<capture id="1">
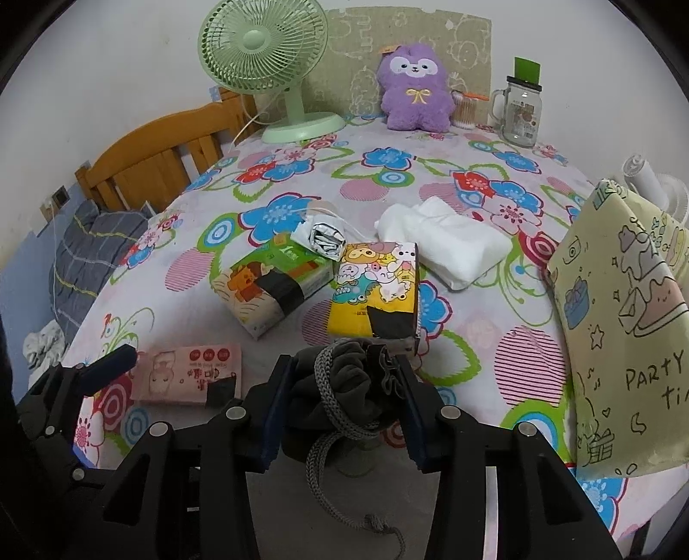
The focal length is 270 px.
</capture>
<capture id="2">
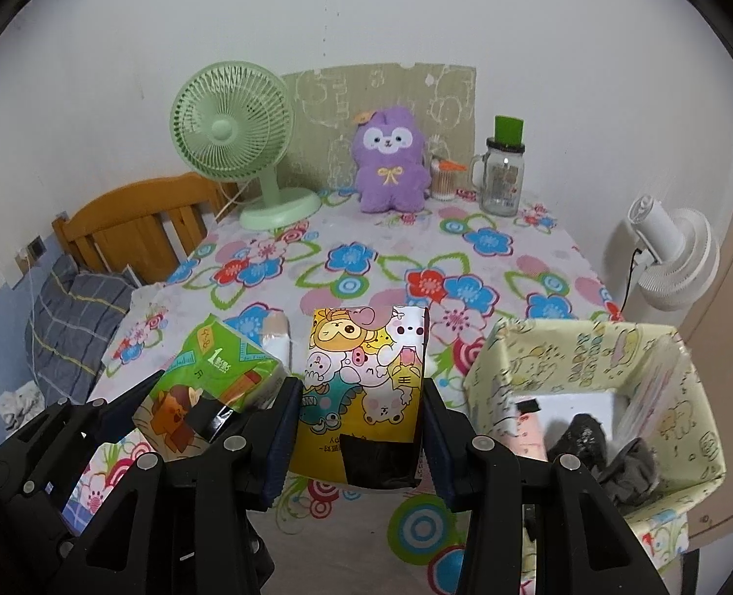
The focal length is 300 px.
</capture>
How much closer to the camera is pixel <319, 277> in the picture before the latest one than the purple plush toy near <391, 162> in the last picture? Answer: 32.0 centimeters
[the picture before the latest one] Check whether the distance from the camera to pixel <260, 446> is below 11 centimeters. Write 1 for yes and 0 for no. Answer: 1
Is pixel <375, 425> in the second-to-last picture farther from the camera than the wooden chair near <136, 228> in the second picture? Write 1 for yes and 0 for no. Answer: 0
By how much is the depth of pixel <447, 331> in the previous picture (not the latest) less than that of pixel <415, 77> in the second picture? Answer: 32.5 centimeters
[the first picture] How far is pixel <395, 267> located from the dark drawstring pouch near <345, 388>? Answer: 9.0 centimeters
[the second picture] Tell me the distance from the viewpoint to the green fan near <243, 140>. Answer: 38.6 centimeters
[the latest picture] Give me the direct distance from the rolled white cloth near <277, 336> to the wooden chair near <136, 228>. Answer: 79.8 centimeters
